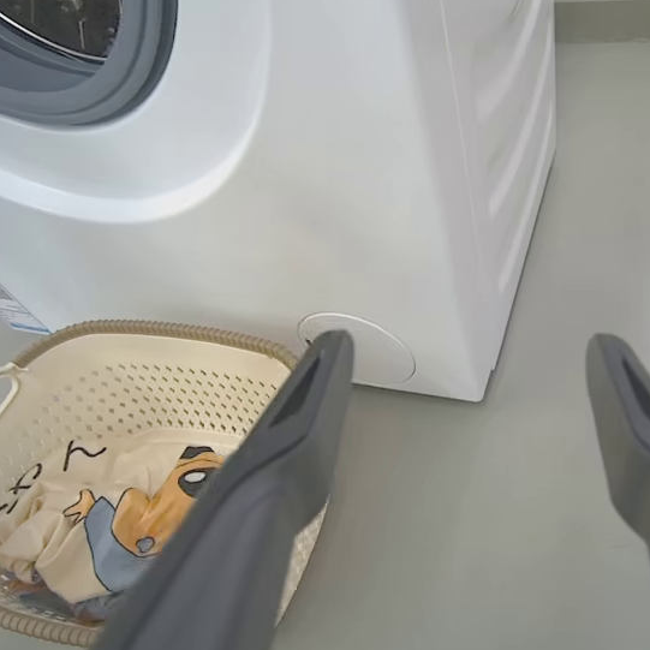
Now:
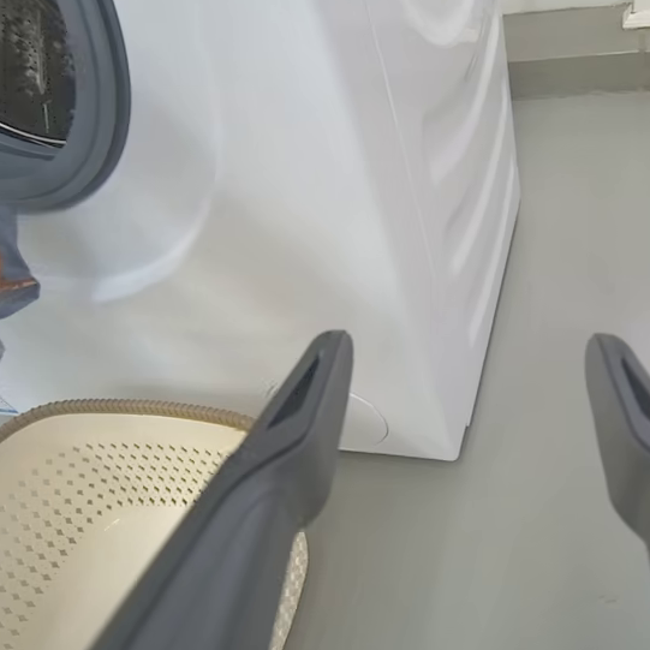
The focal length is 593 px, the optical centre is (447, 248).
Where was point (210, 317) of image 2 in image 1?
[246, 246]
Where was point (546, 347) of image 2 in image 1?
[573, 297]
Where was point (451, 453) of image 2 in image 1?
[476, 394]
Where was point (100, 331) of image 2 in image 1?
[134, 254]
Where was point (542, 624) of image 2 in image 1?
[557, 561]
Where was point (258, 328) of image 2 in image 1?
[294, 260]
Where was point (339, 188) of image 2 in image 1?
[388, 119]
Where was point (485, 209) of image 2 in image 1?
[523, 154]
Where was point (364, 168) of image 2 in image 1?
[416, 101]
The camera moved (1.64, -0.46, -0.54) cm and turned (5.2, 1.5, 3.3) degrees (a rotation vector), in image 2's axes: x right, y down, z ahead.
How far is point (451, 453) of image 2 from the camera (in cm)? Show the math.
Same point in image 1: (476, 394)
Lens distortion: small
With the camera's turn undone = (476, 394) rotated by (-5.2, -1.5, -3.3) degrees = (471, 451)
Shift in x = 471 − 451 = 20 px
Pixels from centre = 471 − 447 = 24 px
Depth = (focal length × move right − pixels from centre × move ahead) / shift = (593 × 1.64 − 24 × (-0.54)) / 20 = (972.52 − (-12.96)) / 20 = 985.48 / 20 = 49.3 cm
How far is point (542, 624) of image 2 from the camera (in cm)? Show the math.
Same point in image 1: (557, 561)
Lens distortion: small
With the camera's turn undone = (557, 561) rotated by (-5.2, -1.5, -3.3) degrees = (567, 625)
Shift in x = 567 − 542 = 25 px
Pixels from centre = 567 − 447 = 120 px
Depth = (focal length × move right − pixels from centre × move ahead) / shift = (593 × 1.64 − 120 × (-0.54)) / 25 = (972.52 − (-64.8)) / 25 = 1037.32 / 25 = 41.5 cm
